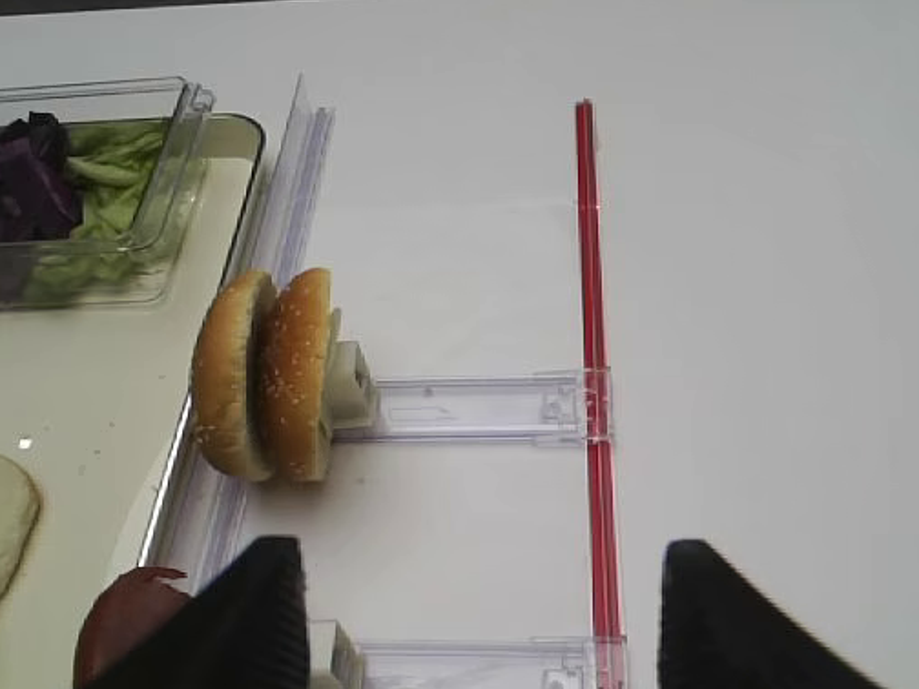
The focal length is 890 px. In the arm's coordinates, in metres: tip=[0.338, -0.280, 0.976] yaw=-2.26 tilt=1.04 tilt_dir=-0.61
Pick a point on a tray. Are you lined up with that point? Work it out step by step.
Tray: pixel (72, 392)
Spot straight below the gripper: below the picture
Error right in the picture ~ -0.230 m
Error up in the picture ~ 0.210 m
Picture right, in the arm's axes = (cos(yaw), sin(yaw)) = (cos(-2.26), sin(-2.26)) = (-0.636, -0.772)
Picture up, in the arm's axes = (-sin(yaw), cos(yaw)) = (0.772, -0.636)
Move = error right * picture right + error up * picture up = -0.230 * (-0.636, -0.772) + 0.210 * (0.772, -0.636) = (0.308, 0.044) m
Goal = tip + move = (0.338, -0.280) + (0.308, 0.044) = (0.646, -0.236) m
Length of the move = sqrt(0.308**2 + 0.044**2) = 0.311 m
Lined up (within 0.02 m)? 0.311 >= 0.02, so no
